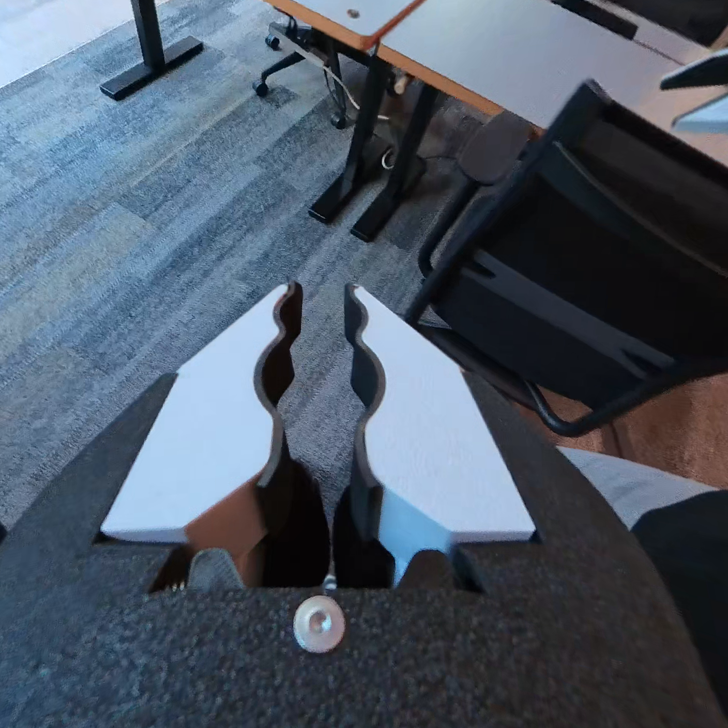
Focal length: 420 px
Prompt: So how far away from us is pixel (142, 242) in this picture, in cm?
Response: 137.8 cm.

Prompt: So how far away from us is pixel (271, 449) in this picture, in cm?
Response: 7.7 cm.

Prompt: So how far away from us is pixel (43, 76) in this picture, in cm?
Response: 154.1 cm.

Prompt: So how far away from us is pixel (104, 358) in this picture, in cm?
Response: 120.4 cm.

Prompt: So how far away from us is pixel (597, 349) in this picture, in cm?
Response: 85.0 cm.

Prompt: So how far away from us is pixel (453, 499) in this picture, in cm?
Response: 7.2 cm.

